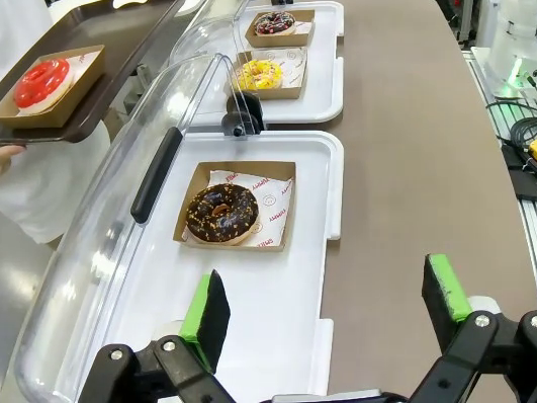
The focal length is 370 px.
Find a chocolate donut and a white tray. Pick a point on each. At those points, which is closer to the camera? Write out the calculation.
Chocolate donut: at (222, 213), depth ≈ 45.1 cm
White tray: at (276, 352), depth ≈ 35.3 cm
Depths: 35.3 < 45.1
Answer: white tray
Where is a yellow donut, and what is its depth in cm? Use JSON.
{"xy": [258, 74], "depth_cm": 65.5}
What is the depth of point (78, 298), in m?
0.255
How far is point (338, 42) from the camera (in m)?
0.762
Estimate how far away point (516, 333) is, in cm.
8.2
